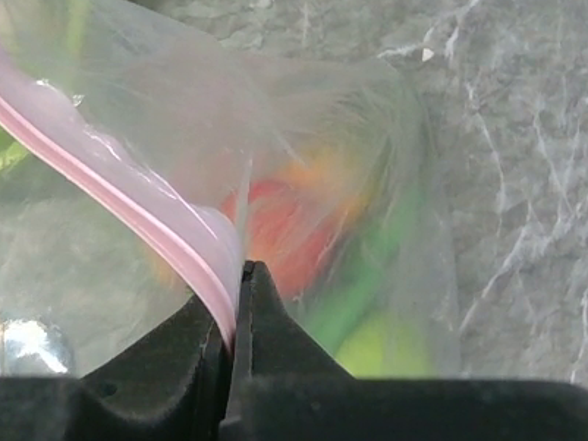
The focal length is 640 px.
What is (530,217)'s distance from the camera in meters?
0.410

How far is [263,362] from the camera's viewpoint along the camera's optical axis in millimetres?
85

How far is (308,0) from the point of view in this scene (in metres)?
0.400

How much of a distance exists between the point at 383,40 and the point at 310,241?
0.140m

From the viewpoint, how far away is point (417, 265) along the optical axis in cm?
39.5

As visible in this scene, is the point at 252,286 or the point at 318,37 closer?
the point at 252,286

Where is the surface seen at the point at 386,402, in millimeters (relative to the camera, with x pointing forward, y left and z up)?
(33, -5, -9)

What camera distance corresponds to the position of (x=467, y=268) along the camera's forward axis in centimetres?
40.4

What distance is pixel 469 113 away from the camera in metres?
0.409

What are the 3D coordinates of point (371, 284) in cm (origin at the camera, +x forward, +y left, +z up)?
(38.4, -4.6, -3.8)

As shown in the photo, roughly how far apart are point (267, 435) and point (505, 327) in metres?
0.400

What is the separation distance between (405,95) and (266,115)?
0.296 ft

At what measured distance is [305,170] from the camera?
0.376m

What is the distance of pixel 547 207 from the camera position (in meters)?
0.412

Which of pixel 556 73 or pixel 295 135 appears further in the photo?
pixel 556 73

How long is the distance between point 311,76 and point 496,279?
0.563 feet

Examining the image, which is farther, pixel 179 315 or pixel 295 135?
pixel 295 135
